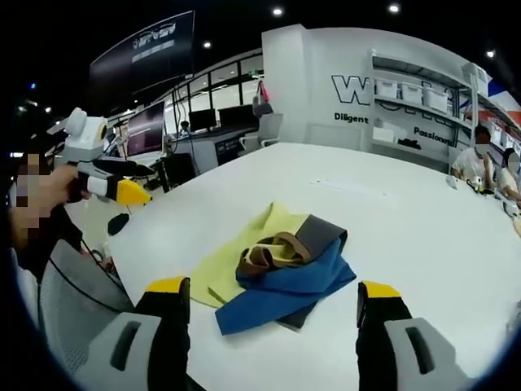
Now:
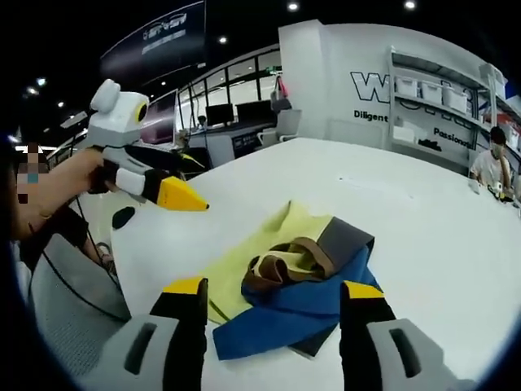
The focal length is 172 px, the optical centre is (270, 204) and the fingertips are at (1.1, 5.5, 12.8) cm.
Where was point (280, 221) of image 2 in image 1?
[264, 220]
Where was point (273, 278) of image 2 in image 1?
[261, 264]
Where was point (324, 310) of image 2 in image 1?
[305, 290]
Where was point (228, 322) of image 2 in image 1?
[225, 305]
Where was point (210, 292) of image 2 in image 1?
[209, 283]
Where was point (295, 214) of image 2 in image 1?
[276, 213]
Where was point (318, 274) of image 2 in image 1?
[298, 261]
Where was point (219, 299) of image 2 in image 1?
[217, 286]
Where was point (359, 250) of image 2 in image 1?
[332, 241]
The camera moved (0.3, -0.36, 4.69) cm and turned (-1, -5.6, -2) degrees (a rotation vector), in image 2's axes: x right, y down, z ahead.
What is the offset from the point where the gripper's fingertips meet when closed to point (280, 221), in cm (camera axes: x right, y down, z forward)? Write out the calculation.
In image 1: (264, 220)
Lens distortion: small
Corrected for the turn = (264, 220) rotated by (1, 5.6, 2) degrees = (280, 217)
Parallax in y = 217 - 221 = -4 px, too small to triangulate
Depth by eye ≈ 30.3 cm
Right of the camera ≈ 1.8 cm
Down from the camera ≈ 3.2 cm
Offset = (right, down, depth) - fingertips = (1.8, 3.2, 30.3) - (1.1, 5.5, 12.8) = (0.7, -2.3, 17.5) cm
Would the fingertips close on that exact spot? no
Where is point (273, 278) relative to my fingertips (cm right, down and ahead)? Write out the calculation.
In image 1: (261, 264)
Lens distortion: too large to triangulate
Depth by eye ≈ 16.6 cm
Right of the camera ≈ 0.3 cm
Down from the camera ≈ 7.7 cm
Offset = (right, down, depth) - fingertips = (0.3, 7.7, 16.6) - (1.1, 5.5, 12.8) = (-0.8, 2.2, 3.8) cm
Would the fingertips close on that exact spot? no
